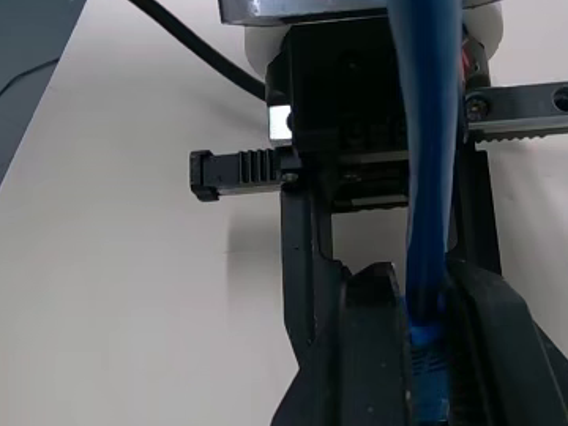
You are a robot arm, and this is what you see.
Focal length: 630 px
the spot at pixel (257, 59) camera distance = 15.1 centimetres
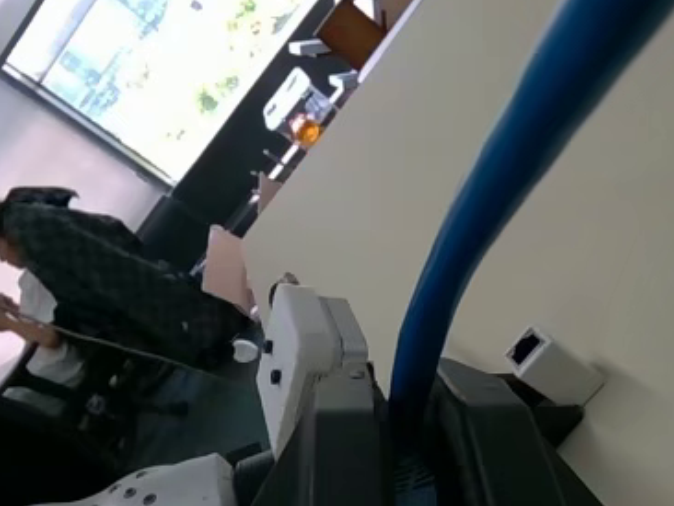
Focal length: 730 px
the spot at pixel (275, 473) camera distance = 7.2 centimetres
